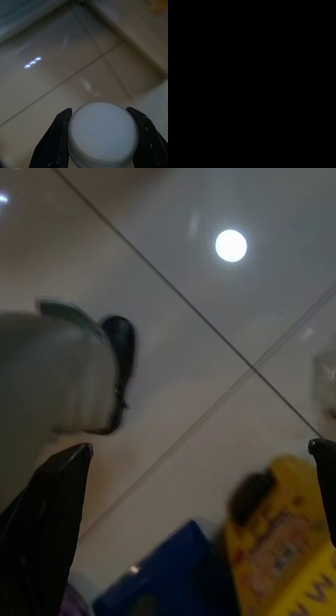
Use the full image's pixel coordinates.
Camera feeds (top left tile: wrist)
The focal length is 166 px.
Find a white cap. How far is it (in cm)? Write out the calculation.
Location: (101, 129)
Edges: (68, 135), (137, 142)
Size in pixels = √((137 - 68)² + (142 - 135)²) = 69 px
Actual size ≈ 3.3 cm
Distance from the camera = focal length · actual size / size in pixels = 166 · 3.3 / 69 = 7.9 cm
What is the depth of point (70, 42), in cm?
74.1
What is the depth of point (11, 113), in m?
0.59
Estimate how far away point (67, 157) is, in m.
0.08
